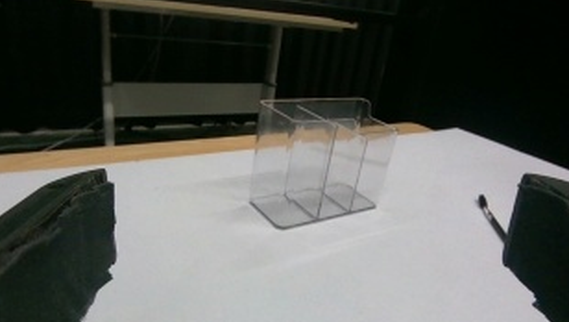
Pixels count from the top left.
### Give me the direct distance from point (300,274) to point (187,71). Report lengths in feet. Answer in JSON.
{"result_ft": 6.5}

### Camera-to-point (361,313) range? Report lengths in feet. Answer in JSON.
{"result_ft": 0.9}

### I want the one farther from the camera, point (187,71) or point (409,71). Answer in JSON.
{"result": "point (187,71)"}

### Is the distance from the camera to point (300,274) smaller than the distance from the camera to point (459,86)? Answer in JSON.
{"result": true}

